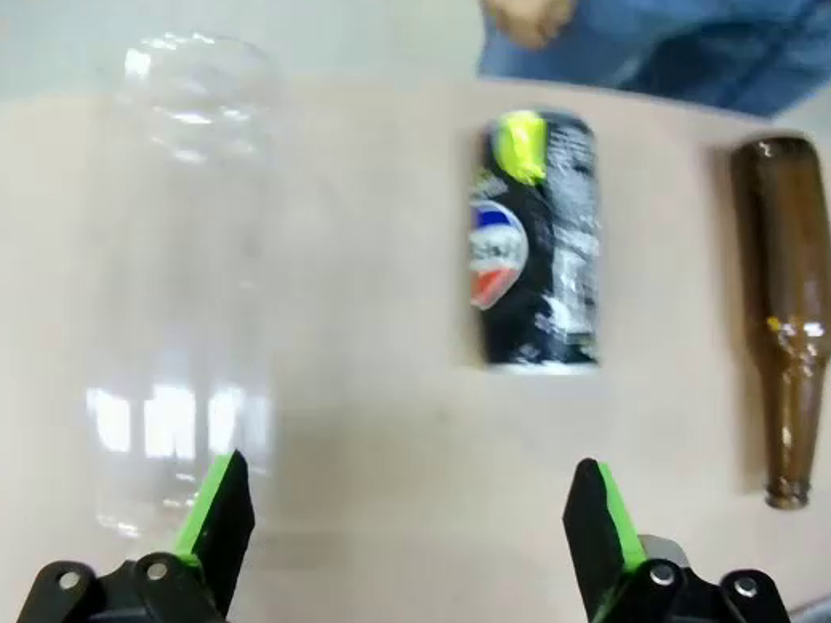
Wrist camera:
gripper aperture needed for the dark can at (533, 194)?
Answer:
about 5.5 centimeters
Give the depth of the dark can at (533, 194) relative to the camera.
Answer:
about 23.0 centimeters
